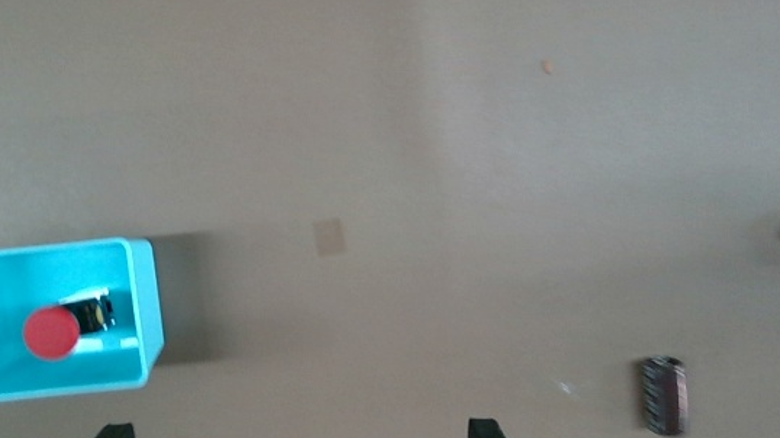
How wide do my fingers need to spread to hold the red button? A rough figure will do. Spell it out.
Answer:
thirty-seven millimetres
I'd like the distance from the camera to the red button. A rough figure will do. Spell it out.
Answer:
three hundred ninety-three millimetres
